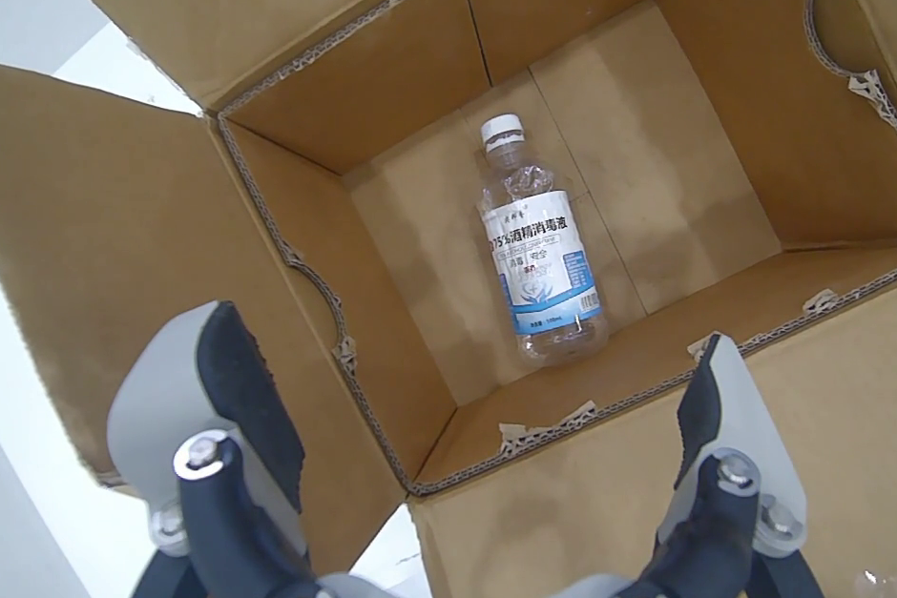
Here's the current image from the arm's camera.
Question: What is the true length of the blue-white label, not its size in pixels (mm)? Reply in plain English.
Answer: Around 90 mm, longest side.

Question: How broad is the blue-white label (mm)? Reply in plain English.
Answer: My estimate is 61 mm.

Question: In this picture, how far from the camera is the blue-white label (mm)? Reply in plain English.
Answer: Maybe 309 mm.

